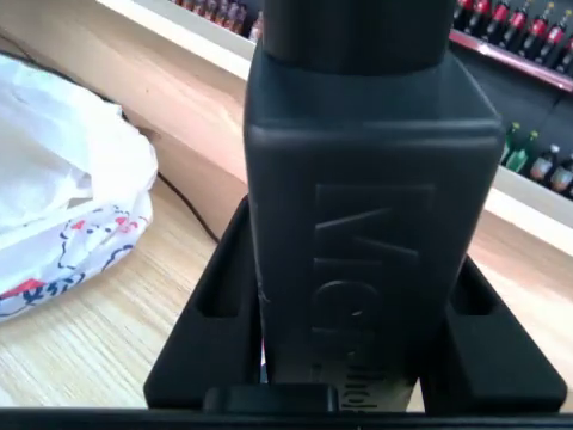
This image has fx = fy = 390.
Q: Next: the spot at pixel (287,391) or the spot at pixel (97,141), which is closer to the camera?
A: the spot at pixel (287,391)
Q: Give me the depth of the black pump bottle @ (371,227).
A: 0.060 meters
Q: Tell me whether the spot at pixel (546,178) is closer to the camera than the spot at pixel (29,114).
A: nope
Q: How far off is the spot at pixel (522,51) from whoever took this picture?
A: 1.652 meters
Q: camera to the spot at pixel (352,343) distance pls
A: 0.079 meters
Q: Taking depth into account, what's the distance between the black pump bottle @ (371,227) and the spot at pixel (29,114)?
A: 0.451 meters
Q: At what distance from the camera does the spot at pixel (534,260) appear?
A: 0.410 meters
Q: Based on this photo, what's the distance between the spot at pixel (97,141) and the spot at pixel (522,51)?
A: 1.855 meters
